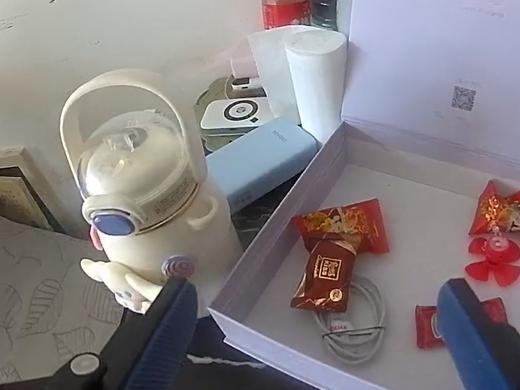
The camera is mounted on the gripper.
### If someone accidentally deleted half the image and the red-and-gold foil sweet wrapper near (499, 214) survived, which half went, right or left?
Left.

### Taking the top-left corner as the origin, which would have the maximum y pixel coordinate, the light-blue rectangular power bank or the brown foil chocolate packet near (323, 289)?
The brown foil chocolate packet.

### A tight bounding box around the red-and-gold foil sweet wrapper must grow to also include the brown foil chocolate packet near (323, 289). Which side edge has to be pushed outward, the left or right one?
Left.

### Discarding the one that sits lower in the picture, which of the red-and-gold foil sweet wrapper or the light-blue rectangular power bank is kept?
The light-blue rectangular power bank.

